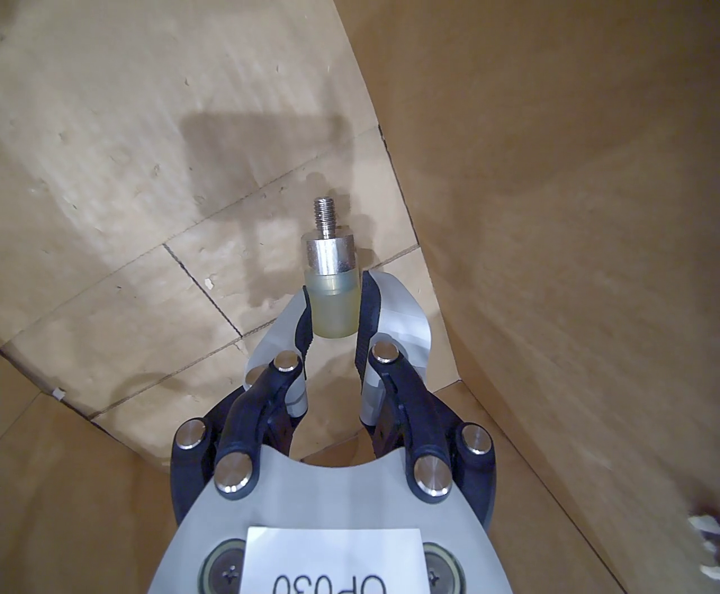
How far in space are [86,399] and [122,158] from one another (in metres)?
0.130

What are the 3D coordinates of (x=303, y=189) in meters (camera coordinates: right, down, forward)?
(-0.016, -0.047, 0.119)

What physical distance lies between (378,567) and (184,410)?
15.5cm

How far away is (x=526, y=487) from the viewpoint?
138 millimetres

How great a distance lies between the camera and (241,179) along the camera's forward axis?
0.113 meters

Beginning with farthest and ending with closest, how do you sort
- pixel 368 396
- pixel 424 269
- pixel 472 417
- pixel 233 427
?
pixel 472 417, pixel 424 269, pixel 368 396, pixel 233 427

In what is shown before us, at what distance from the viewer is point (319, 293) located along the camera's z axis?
0.114m

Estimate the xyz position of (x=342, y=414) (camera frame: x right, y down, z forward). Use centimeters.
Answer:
(0.2, 8.4, 19.1)

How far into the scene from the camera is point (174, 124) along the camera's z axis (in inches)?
3.94

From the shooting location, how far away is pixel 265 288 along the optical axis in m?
0.137

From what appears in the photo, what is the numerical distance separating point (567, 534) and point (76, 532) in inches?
9.50

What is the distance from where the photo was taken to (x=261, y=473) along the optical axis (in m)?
0.061

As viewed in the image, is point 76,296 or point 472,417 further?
point 472,417

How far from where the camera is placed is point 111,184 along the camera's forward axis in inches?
4.14

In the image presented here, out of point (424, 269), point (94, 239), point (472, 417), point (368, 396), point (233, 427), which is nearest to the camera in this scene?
point (233, 427)

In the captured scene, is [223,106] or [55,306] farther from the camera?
[55,306]

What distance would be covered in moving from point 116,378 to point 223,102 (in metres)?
0.147

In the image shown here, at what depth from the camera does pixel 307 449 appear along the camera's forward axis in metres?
0.201

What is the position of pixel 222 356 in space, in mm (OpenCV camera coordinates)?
(-65, 34, 150)

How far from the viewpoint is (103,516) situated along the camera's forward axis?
0.138 m

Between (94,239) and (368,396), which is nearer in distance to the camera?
(368,396)

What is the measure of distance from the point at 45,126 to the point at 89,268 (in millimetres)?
58

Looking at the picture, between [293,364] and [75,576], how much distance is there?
0.512 feet
